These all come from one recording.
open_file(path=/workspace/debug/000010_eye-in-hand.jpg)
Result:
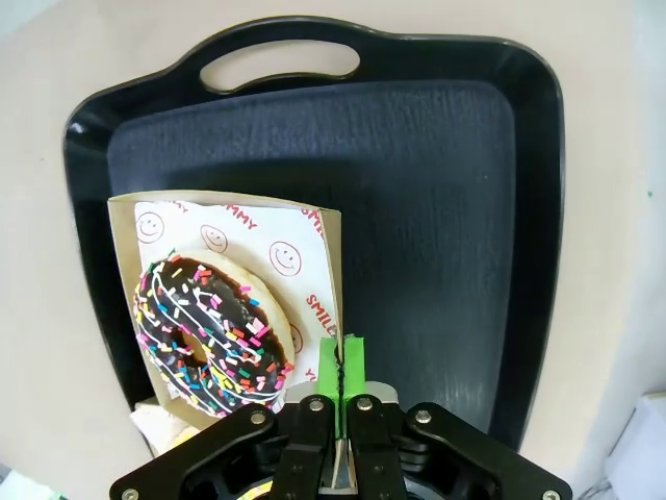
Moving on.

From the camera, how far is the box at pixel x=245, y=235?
About 6.2 inches
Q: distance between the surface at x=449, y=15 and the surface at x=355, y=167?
About 4.0 inches
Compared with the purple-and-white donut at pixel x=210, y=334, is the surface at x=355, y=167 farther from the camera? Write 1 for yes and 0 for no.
1
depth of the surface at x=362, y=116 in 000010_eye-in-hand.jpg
About 7.5 inches
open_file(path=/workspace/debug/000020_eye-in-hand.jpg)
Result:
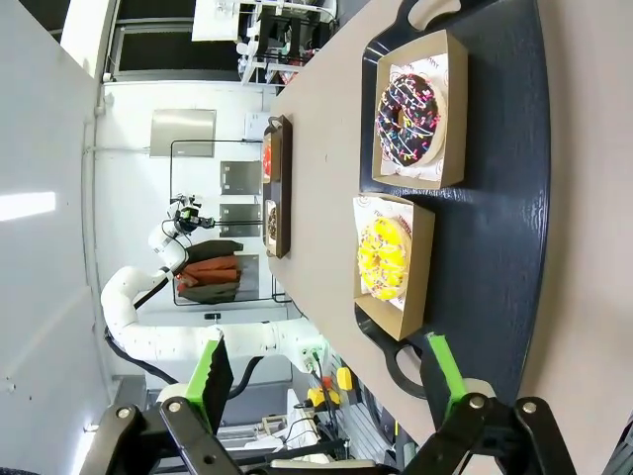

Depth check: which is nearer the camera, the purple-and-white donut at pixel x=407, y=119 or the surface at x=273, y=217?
The purple-and-white donut at pixel x=407, y=119
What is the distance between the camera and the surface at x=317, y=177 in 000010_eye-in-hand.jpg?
About 8.0 inches
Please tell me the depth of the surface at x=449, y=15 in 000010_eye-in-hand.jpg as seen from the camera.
About 6.7 inches
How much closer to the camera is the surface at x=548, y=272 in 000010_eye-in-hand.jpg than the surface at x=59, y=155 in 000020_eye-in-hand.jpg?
97.6 inches
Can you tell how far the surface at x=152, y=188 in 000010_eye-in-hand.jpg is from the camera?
About 8.4 inches
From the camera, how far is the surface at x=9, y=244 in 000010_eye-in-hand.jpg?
About 9.9 inches
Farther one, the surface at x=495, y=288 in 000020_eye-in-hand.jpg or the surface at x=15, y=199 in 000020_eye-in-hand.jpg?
The surface at x=15, y=199 in 000020_eye-in-hand.jpg
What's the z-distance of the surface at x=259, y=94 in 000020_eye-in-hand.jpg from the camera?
About 164.2 inches
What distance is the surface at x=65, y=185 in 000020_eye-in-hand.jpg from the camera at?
About 112.9 inches
